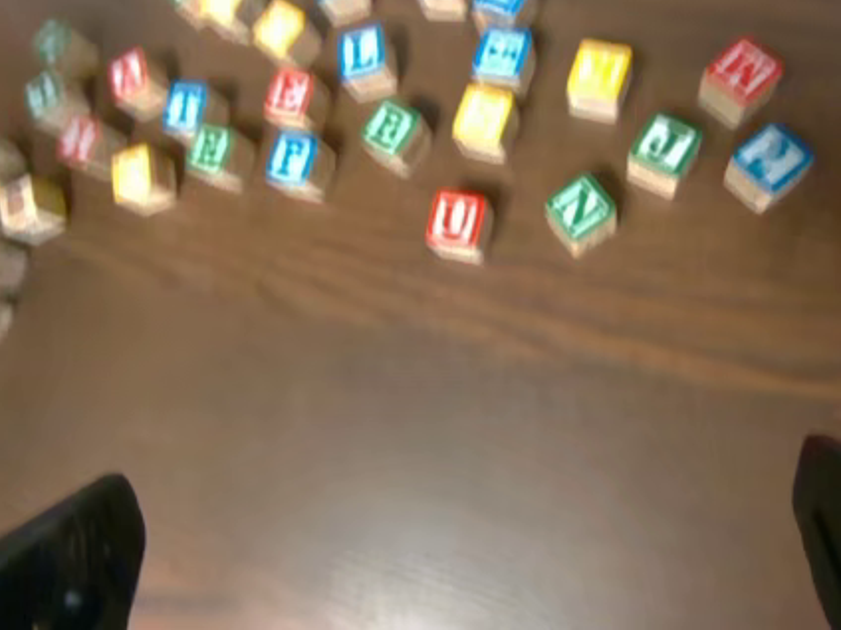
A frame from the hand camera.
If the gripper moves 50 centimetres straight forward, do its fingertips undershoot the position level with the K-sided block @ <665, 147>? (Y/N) N
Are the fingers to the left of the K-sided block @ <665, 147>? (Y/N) Y
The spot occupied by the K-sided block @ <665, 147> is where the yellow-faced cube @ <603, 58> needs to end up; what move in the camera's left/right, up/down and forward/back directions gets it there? Right: 2.8 centimetres; down: 5.6 centimetres; back: 2.1 centimetres
